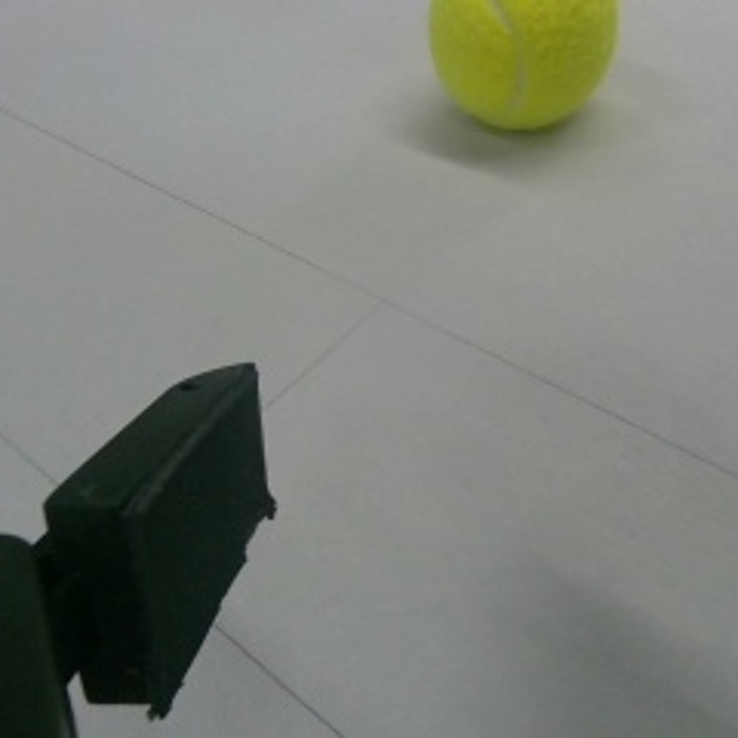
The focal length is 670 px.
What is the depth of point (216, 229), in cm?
22.0
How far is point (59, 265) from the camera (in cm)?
21.1
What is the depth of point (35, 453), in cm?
16.5
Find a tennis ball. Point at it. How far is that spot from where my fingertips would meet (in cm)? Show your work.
Where the fingertips would meet: at (513, 407), depth ≈ 11.2 cm
Tennis ball: at (521, 50), depth ≈ 21.1 cm
Forward = object depth − fingertip depth = 21.1 − 11.2 = 9.9 cm
Right of the fingertips ≈ 1.1 cm
Down from the fingertips ≈ -10.7 cm
Straight-line distance = √(forward² + right² + down²) = √(9.9² + 1.1² + (-10.7)²) = 14.6 cm
